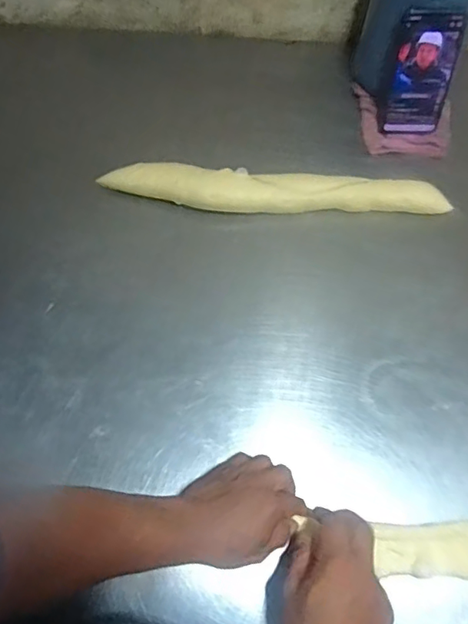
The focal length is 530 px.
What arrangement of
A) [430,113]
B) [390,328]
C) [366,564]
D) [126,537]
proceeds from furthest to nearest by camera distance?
[430,113], [390,328], [366,564], [126,537]

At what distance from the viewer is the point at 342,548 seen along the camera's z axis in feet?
1.555

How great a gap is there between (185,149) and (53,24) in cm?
29.9

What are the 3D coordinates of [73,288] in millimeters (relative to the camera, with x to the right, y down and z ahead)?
(-217, -31, 702)

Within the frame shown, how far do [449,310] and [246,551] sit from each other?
39.4 cm

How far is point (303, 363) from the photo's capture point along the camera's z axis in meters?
0.661

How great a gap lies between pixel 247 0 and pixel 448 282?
1.756ft

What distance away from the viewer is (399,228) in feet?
2.485

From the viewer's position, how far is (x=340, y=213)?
0.755 meters

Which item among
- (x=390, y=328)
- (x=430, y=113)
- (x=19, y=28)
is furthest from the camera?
(x=19, y=28)

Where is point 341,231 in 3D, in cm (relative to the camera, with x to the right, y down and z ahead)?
(14.6, -11.0, 73.7)

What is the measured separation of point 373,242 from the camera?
73.7 centimetres

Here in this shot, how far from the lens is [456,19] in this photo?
0.688m

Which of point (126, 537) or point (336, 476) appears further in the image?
point (336, 476)

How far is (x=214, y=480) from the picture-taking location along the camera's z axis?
0.540 meters

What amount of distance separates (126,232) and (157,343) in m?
0.172

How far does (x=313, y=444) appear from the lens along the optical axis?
61.8 centimetres

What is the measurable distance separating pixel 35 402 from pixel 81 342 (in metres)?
0.092

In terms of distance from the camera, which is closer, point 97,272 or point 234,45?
point 97,272

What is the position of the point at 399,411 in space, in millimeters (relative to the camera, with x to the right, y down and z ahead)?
(193, 117, 640)

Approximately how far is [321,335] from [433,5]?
43.5 centimetres

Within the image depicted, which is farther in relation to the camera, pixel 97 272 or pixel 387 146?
pixel 387 146

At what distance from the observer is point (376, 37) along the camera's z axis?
76.3 centimetres
